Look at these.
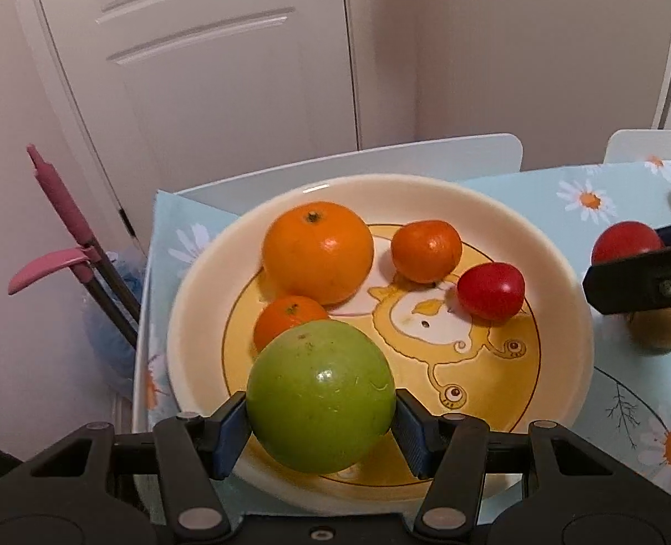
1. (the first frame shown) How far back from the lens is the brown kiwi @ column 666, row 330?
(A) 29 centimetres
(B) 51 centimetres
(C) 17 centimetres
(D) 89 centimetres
C
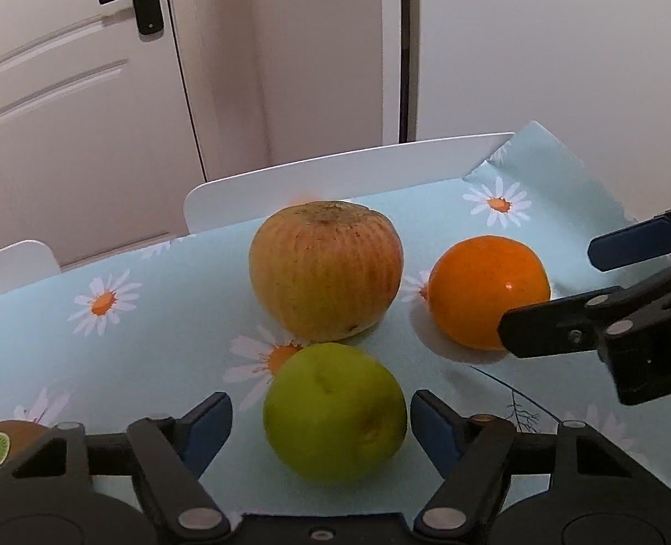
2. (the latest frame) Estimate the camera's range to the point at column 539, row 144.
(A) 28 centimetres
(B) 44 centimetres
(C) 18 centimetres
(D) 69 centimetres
A
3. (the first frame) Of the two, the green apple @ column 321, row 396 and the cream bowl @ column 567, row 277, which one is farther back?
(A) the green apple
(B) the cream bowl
B
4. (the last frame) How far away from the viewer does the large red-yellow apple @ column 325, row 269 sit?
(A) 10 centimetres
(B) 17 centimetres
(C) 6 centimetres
B
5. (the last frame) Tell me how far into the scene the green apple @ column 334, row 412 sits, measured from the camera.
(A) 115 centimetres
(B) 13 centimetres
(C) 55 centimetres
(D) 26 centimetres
B
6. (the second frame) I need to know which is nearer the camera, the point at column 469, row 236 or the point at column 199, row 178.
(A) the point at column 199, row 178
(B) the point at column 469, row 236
B
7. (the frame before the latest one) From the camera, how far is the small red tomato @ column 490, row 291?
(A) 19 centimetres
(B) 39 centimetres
A
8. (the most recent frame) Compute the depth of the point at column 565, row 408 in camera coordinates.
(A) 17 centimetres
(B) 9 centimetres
A
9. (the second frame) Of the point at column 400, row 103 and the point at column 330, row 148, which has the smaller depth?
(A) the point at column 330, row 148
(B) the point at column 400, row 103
B
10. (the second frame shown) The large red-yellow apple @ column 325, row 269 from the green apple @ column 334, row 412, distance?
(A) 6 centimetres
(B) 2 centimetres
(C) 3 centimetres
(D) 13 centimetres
A
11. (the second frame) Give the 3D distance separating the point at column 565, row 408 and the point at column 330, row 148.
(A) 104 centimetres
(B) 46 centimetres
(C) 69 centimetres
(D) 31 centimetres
B
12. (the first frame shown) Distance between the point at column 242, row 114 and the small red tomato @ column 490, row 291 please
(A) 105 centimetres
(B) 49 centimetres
A
